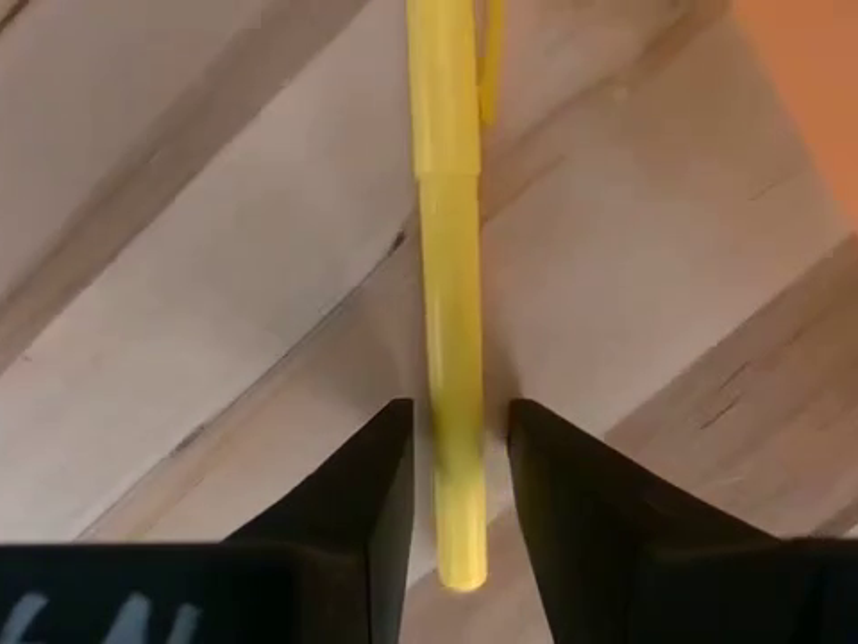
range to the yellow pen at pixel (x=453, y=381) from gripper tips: 1 cm
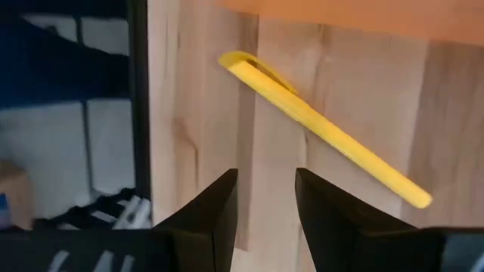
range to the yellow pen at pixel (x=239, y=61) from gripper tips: 8 cm
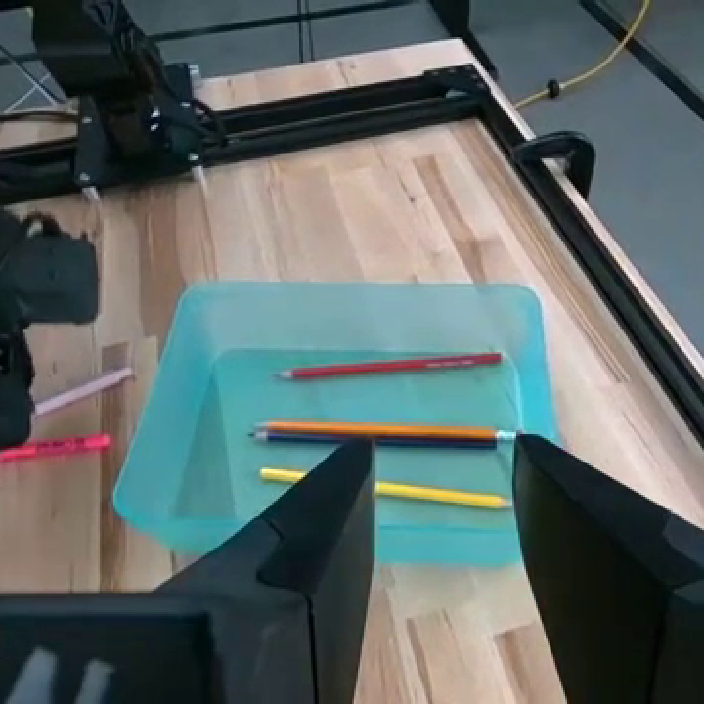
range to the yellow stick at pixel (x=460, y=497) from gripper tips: 32 cm
